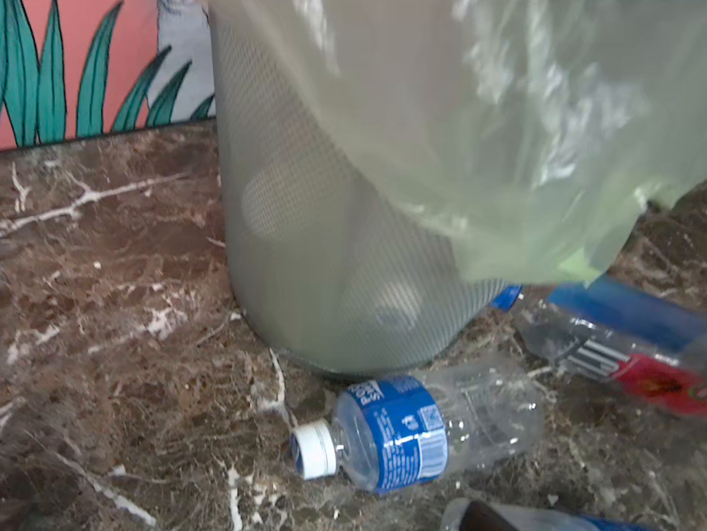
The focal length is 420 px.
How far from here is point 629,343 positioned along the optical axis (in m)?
0.357

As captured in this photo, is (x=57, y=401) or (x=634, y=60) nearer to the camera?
(x=634, y=60)

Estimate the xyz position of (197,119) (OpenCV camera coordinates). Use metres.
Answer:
(-0.202, -0.177, 0.518)

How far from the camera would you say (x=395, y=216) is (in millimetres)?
195

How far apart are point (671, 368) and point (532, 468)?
0.113 meters

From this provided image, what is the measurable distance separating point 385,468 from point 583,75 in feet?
0.690

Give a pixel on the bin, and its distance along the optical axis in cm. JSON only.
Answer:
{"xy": [297, 182], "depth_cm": 20.2}

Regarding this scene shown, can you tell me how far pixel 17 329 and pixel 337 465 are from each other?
272 millimetres

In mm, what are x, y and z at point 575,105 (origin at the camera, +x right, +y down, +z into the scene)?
(54, -38, 128)

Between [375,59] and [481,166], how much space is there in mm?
44

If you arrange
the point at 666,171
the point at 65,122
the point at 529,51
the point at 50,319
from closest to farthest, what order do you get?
1. the point at 529,51
2. the point at 666,171
3. the point at 50,319
4. the point at 65,122

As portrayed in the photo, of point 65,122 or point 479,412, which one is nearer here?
point 479,412

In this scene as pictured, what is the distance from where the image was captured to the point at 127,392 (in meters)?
0.288

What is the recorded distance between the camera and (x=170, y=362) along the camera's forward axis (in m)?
0.311

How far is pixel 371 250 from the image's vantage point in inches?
8.43

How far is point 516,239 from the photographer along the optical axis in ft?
0.589

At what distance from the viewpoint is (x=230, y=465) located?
11.09 inches

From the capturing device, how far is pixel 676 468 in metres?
0.374
